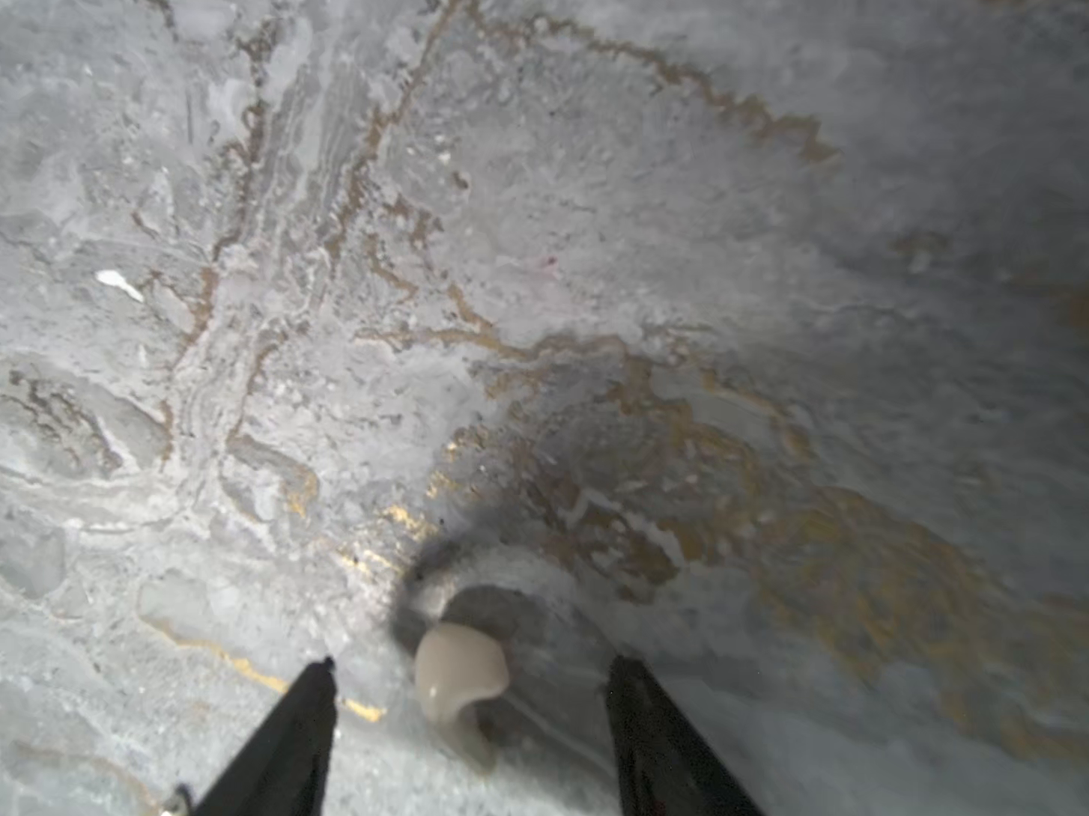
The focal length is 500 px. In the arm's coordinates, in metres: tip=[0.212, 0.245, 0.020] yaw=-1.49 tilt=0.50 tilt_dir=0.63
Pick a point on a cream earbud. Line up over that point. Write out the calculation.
Cream earbud: at (455, 680)
Spot straight below the gripper: (466, 690)
Offset right in the image ≈ -0.002 m
Offset up in the image ≈ 0.002 m
Image right, in the arm's axes = (cos(yaw), sin(yaw)) = (cos(-1.49), sin(-1.49)) = (0.081, -0.997)
Image up, in the arm's axes = (-sin(yaw), cos(yaw)) = (0.997, 0.081)
Move = offset right · image right + offset up · image up = -0.002 · (0.081, -0.997) + 0.002 · (0.997, 0.081) = (0.002, 0.002) m
Target = tip + move = (0.212, 0.245) + (0.002, 0.002) = (0.214, 0.247) m
Distance to move = √(0.002² + 0.002²) = 0.003 m
Lined up before moving (within 0.02 m)? 0.003 < 0.02, so yes
